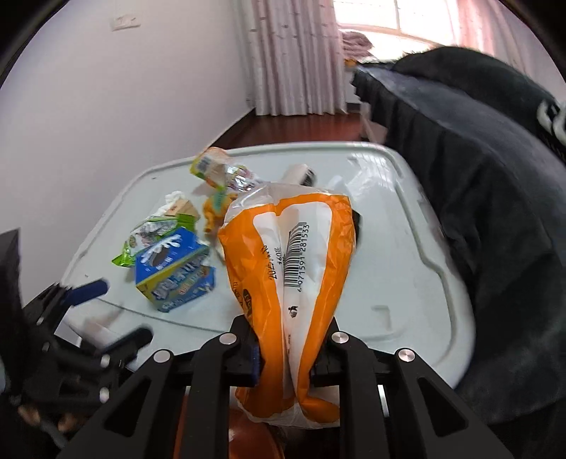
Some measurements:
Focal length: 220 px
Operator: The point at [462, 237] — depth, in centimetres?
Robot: 17.5
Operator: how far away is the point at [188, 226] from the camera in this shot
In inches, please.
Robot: 9.6
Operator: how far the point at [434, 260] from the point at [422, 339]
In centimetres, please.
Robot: 9.1
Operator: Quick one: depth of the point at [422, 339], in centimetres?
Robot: 15.6
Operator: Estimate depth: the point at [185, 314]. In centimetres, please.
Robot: 20.4
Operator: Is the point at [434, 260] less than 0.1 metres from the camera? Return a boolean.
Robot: False
